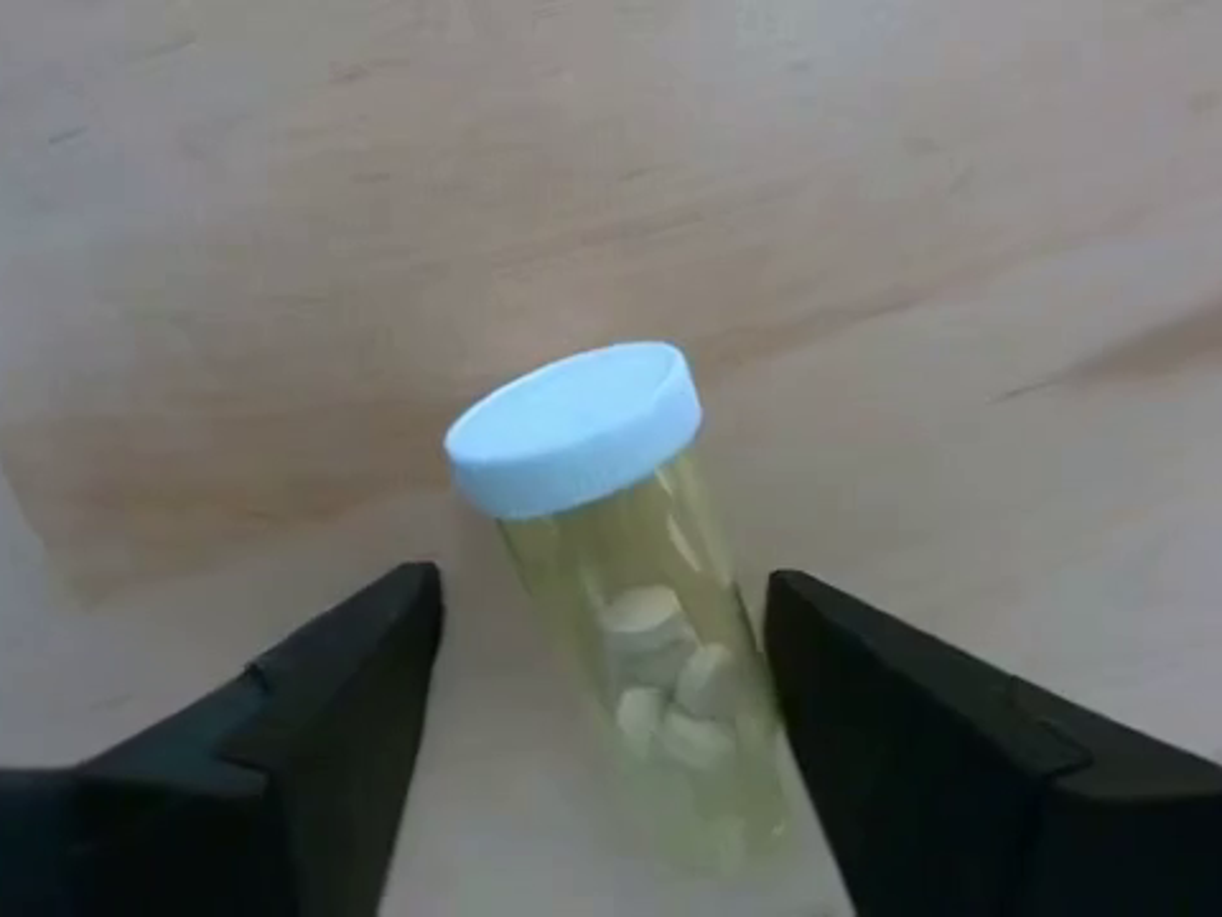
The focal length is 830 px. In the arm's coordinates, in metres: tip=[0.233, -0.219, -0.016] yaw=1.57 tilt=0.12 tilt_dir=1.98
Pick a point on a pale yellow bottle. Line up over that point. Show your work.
Pale yellow bottle: at (632, 612)
Where the gripper would land: (613, 609)
Offset right in the image ≈ -0.001 m
Offset up in the image ≈ 0.007 m
Image right, in the arm's axes = (cos(yaw), sin(yaw)) = (cos(1.57), sin(1.57)) = (0.001, 1.000)
Image up, in the arm's axes = (-sin(yaw), cos(yaw)) = (-1.000, 0.001)
Move = offset right · image right + offset up · image up = -0.001 · (0.001, 1.000) + 0.007 · (-1.000, 0.001) = (-0.007, -0.001) m
New position = tip + move = (0.233, -0.219) + (-0.007, -0.001) = (0.226, -0.220) m
Length of the move = √((-0.007)² + (-0.001)²) = 0.007 m
Lined up already (within 0.02 m)? 0.007 < 0.02, so yes
